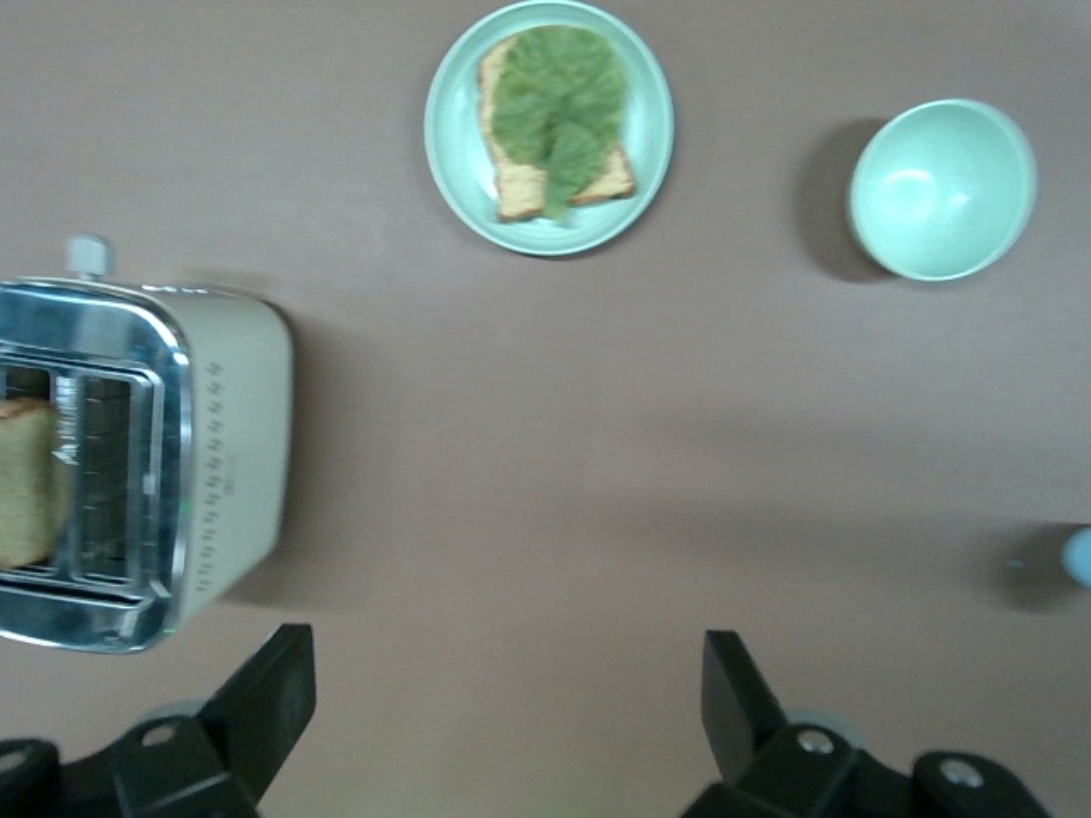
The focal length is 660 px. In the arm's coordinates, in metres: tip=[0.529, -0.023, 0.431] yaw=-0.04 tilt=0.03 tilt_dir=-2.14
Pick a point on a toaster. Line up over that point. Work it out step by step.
Toaster: at (164, 379)
Going straight down, the gripper lands at: (548, 427)
Offset right in the image ≈ -0.241 m
Offset up in the image ≈ 0.060 m
Image right, in the arm's axes = (cos(yaw), sin(yaw)) = (cos(-0.04), sin(-0.04)) = (0.999, -0.040)
Image up, in the arm's axes = (-sin(yaw), cos(yaw)) = (0.040, 0.999)
Move = offset right · image right + offset up · image up = -0.241 · (0.999, -0.040) + 0.060 · (0.040, 0.999) = (-0.238, 0.070) m
Goal = tip + move = (0.529, -0.023) + (-0.238, 0.070) = (0.291, 0.047) m
Distance to move = √((-0.238)² + 0.070²) = 0.248 m
Lined up to begin with (within 0.02 m)? 0.248 ≥ 0.02, so no
